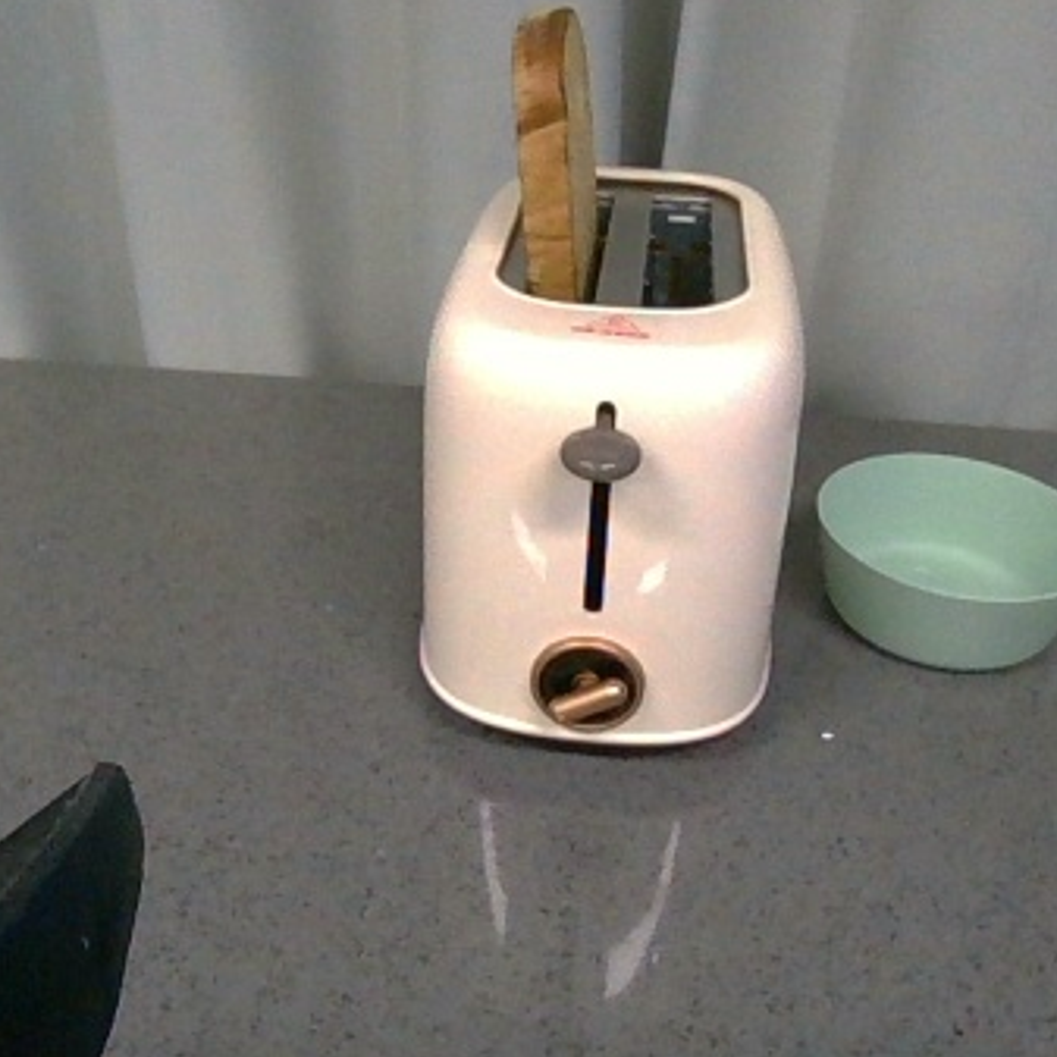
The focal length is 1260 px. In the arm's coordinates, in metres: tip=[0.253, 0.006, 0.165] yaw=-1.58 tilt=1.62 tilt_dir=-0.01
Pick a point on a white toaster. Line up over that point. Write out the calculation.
White toaster: at (613, 434)
Going straight down, the gripper lands: below the image
Offset right in the image ≈ 0.023 m
Offset up in the image ≈ 0.266 m
Image right, in the arm's axes = (cos(yaw), sin(yaw)) = (cos(-1.58), sin(-1.58)) = (-0.009, -1.000)
Image up, in the arm's axes = (-sin(yaw), cos(yaw)) = (1.000, -0.009)
Move = offset right · image right + offset up · image up = 0.023 · (-0.009, -1.000) + 0.266 · (1.000, -0.009) = (0.266, -0.025) m
Goal = tip + move = (0.253, 0.006) + (0.266, -0.025) = (0.519, -0.019) m
Distance to move = √(0.266² + (-0.025)²) = 0.267 m
Lined up before moving (within 0.02 m)? 0.267 ≥ 0.02, so no
